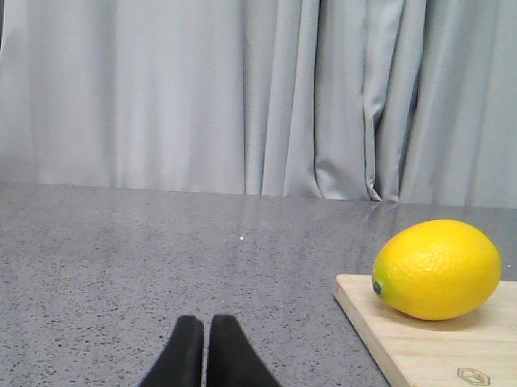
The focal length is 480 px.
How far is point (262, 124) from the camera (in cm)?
70.5
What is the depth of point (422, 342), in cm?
30.3
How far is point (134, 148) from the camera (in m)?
0.719
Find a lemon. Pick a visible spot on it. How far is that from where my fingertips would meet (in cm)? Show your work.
Where the fingertips would meet: pixel (205, 349), depth ≈ 11.6 cm
Lemon: pixel (437, 269), depth ≈ 30.4 cm
Forward = object depth - fingertip depth = 30.4 - 11.6 = 18.8 cm
Right of the fingertips ≈ 14.5 cm
Down from the fingertips ≈ 0.2 cm
Straight-line distance = √(forward² + right² + down²) = √(18.8² + 14.5² + 0.2²) = 23.7 cm
